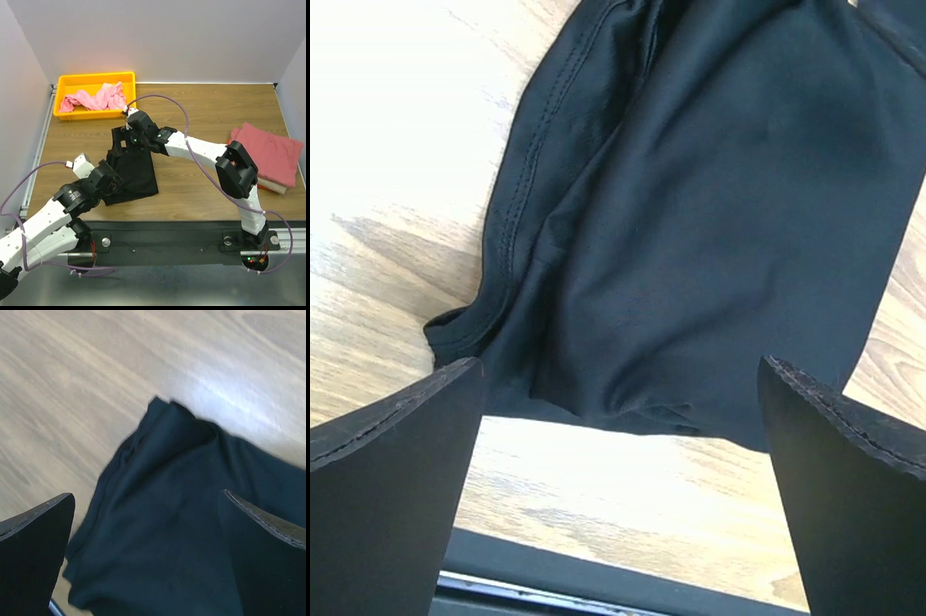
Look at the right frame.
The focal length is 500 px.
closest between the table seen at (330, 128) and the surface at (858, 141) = The table seen at (330, 128).
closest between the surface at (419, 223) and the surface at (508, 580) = The surface at (419, 223).
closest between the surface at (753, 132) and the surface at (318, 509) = The surface at (318, 509).
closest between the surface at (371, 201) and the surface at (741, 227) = The surface at (371, 201).
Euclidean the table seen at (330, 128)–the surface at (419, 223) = 0.044 m.
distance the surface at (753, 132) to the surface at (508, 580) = 0.252 m.
